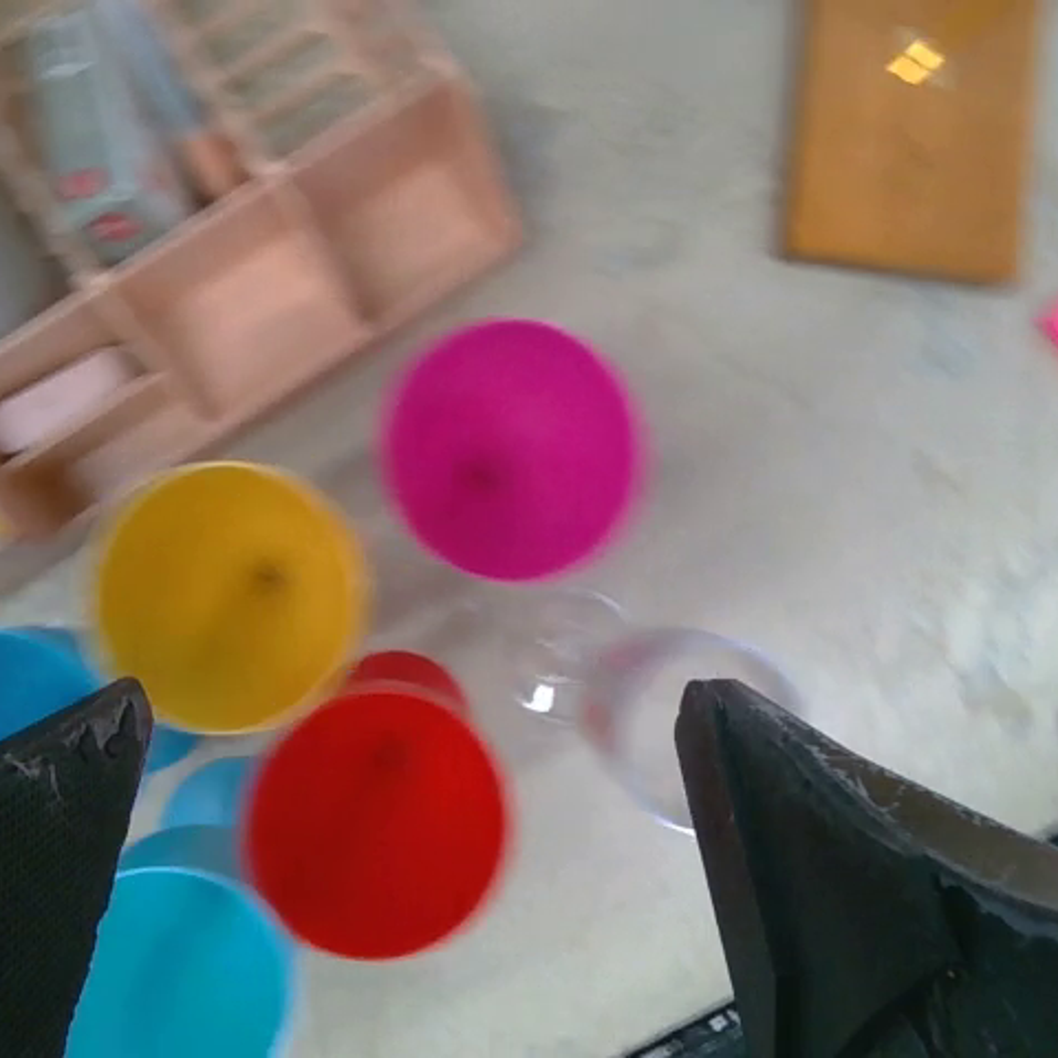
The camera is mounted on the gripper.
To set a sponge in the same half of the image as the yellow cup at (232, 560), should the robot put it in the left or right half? left
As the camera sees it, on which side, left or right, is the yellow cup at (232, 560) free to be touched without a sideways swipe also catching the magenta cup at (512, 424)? left
